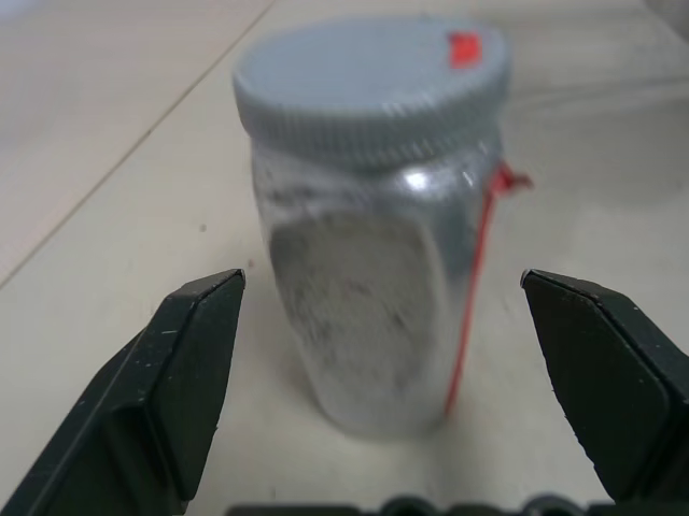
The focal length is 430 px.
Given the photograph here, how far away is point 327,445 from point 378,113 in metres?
0.115

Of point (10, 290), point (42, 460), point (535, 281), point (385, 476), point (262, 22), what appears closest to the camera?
point (42, 460)

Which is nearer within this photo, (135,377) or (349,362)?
(135,377)

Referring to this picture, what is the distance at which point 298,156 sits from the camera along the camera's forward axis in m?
0.067

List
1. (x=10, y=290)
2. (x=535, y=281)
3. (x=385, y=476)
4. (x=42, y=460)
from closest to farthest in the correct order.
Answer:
1. (x=42, y=460)
2. (x=535, y=281)
3. (x=385, y=476)
4. (x=10, y=290)

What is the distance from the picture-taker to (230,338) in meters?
0.091

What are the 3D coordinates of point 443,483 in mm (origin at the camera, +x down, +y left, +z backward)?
(70, -31, -131)

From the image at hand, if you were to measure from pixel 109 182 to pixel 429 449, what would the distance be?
24.4 cm

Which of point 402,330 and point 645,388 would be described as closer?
point 645,388

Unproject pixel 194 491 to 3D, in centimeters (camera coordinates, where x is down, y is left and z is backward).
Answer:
(3.9, 2.5, -7.1)

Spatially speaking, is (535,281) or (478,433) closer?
(535,281)

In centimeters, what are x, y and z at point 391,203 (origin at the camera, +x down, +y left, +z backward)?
(-0.9, -0.8, -7.2)

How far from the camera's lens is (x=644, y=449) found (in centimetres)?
6.3

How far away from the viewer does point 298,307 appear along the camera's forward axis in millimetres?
103

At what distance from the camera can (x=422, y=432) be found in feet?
0.462

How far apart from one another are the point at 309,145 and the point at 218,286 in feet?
0.121

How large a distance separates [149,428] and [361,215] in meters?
0.046

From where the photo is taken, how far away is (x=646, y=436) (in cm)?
6.3

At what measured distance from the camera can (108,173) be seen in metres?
0.273

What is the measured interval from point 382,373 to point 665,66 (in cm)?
34.7

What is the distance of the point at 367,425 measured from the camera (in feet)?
0.434

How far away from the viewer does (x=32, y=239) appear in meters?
0.234

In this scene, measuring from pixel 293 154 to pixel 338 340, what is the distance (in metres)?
0.051
